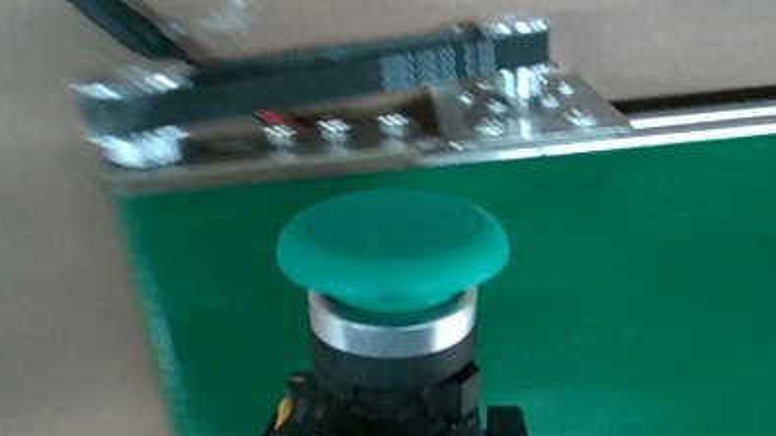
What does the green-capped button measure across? 1.6 inches
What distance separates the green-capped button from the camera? 5.0 inches
